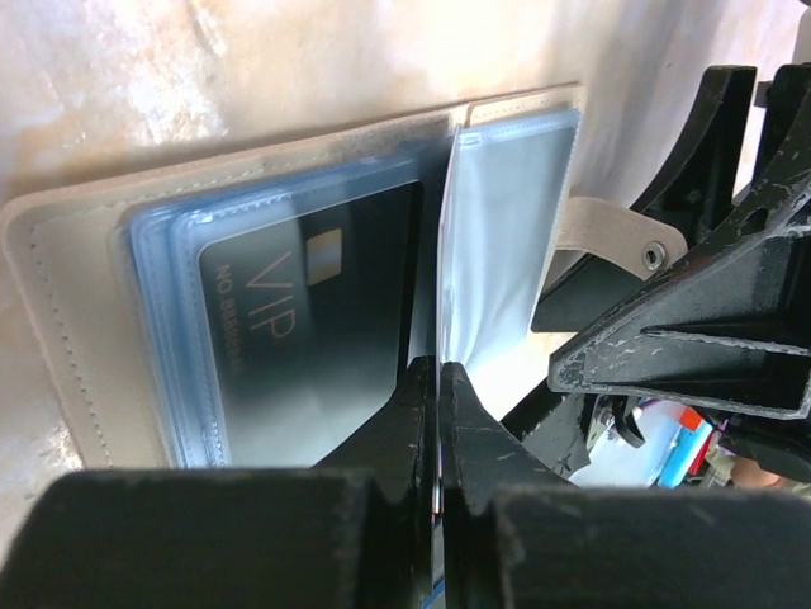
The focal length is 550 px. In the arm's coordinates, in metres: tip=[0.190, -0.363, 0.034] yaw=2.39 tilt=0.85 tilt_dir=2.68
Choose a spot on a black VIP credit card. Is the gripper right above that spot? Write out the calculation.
Black VIP credit card: at (309, 279)
Spot straight below the gripper: (387, 343)
Gap right in the image: about -0.022 m
Gap up in the image: about 0.033 m
Image right, in the arm's axes = (cos(yaw), sin(yaw)) = (cos(2.39), sin(2.39)) = (-0.731, 0.683)
Image up, in the arm's axes = (-sin(yaw), cos(yaw)) = (-0.683, -0.731)
Move = gap right * image right + gap up * image up = -0.022 * (-0.731, 0.683) + 0.033 * (-0.683, -0.731) = (-0.006, -0.039) m
New position = tip + move = (0.190, -0.363) + (-0.006, -0.039) = (0.184, -0.402) m
Length of the move = sqrt((-0.006)^2 + (-0.039)^2) = 0.039 m
Lined up (within 0.02 m)? 0.039 >= 0.02, so no
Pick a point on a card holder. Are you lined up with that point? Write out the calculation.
Card holder: at (58, 225)
Spot straight below the gripper: (387, 343)
Gap right in the image: about -0.063 m
Gap up in the image: about 0.064 m
Image right, in the arm's axes = (cos(yaw), sin(yaw)) = (cos(2.39), sin(2.39)) = (-0.731, 0.683)
Image up, in the arm's axes = (-sin(yaw), cos(yaw)) = (-0.683, -0.731)
Move = gap right * image right + gap up * image up = -0.063 * (-0.731, 0.683) + 0.064 * (-0.683, -0.731) = (0.002, -0.090) m
New position = tip + move = (0.190, -0.363) + (0.002, -0.090) = (0.192, -0.453) m
Length of the move = sqrt(0.002^2 + (-0.090)^2) = 0.090 m
Lined up (within 0.02 m)? 0.090 >= 0.02, so no
